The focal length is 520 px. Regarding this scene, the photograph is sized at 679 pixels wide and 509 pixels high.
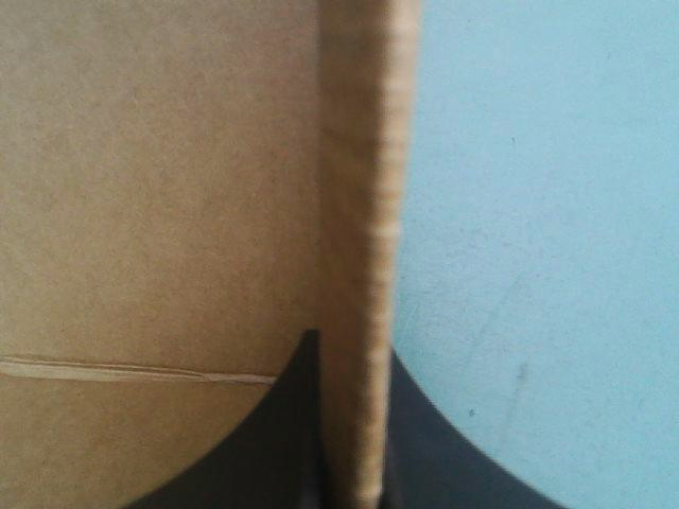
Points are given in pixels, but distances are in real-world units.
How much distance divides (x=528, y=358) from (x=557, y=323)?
0.028 m

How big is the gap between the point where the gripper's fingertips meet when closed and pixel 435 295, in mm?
207

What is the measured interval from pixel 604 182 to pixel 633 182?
18 mm

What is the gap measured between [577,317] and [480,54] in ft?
0.595

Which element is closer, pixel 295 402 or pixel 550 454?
pixel 295 402

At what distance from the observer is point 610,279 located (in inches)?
12.66

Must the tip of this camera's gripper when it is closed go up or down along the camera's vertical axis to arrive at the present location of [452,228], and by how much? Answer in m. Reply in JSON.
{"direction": "up", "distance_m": 0.033}

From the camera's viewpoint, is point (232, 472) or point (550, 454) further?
point (550, 454)

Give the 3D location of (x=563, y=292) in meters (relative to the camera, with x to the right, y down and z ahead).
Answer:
(0.137, 0.038, 0.320)

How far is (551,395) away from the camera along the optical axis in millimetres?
308

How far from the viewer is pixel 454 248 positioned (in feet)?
1.071

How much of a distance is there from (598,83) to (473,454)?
0.341 meters

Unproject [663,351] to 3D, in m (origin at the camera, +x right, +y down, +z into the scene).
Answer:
(0.191, 0.072, 0.311)

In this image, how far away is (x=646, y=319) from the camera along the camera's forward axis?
1.036 feet

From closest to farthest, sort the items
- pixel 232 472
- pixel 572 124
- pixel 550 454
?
1. pixel 232 472
2. pixel 550 454
3. pixel 572 124

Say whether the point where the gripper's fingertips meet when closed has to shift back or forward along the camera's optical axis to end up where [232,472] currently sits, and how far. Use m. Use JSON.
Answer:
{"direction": "back", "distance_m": 0.056}

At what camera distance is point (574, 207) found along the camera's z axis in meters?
0.332

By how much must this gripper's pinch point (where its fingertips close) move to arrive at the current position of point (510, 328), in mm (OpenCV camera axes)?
(102, 27, 194)

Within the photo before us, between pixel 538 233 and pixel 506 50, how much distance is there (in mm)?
127

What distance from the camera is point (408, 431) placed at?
79 mm

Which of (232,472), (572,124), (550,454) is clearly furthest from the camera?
(572,124)

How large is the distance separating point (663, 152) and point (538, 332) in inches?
5.64

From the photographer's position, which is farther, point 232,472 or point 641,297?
point 641,297

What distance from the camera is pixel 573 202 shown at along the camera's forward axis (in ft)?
1.091

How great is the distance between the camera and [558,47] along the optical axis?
35.5cm

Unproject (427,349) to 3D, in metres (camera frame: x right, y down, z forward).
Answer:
(0.053, 0.072, 0.314)

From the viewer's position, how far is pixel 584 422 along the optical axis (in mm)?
304
